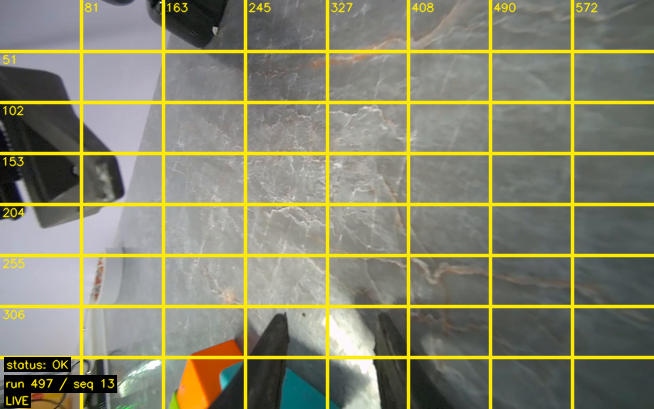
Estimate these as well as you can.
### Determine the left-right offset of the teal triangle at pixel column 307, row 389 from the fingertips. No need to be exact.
Left: 1cm.

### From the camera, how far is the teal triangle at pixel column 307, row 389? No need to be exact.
Approximately 11cm.

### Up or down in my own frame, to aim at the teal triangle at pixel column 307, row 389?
Down.

